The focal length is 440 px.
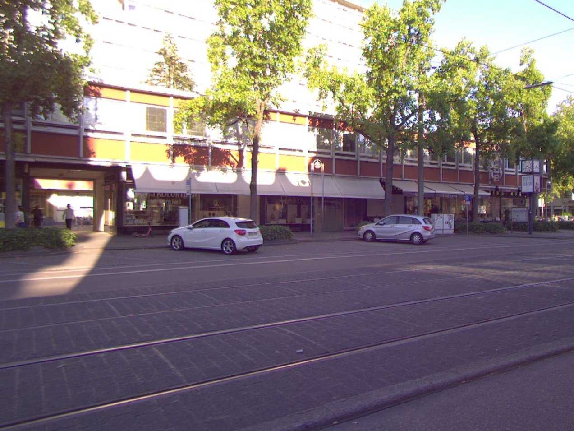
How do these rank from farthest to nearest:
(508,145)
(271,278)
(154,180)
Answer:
(508,145) > (154,180) > (271,278)

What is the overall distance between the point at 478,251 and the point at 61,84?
18.6 metres

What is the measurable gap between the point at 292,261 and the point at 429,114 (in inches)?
663

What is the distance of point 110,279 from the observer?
10.6 meters

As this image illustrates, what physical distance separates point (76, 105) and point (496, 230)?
28.0 metres

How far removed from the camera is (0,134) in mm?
22099

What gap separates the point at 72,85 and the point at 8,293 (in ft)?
45.2

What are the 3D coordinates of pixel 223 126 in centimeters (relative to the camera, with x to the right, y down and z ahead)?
(-324, -450, 2363)

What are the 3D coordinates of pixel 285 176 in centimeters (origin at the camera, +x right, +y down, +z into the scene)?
(-5, -247, 2945)

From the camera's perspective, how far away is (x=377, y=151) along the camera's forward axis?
3372 cm

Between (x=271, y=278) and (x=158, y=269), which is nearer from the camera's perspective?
(x=271, y=278)

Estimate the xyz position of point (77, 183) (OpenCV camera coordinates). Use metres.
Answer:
(-23.53, -3.49, 53.26)

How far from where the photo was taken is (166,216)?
114ft

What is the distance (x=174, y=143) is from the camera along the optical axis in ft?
85.9

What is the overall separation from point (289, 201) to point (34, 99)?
1715cm

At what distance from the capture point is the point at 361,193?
3142 centimetres

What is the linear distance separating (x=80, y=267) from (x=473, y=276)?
10755 millimetres

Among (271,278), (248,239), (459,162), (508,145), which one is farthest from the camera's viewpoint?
(459,162)

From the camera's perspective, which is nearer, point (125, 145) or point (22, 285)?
point (22, 285)

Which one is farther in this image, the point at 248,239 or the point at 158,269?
the point at 248,239

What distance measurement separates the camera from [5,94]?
60.2ft

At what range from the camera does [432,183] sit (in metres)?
35.2

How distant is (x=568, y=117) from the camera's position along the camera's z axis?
43.6 metres
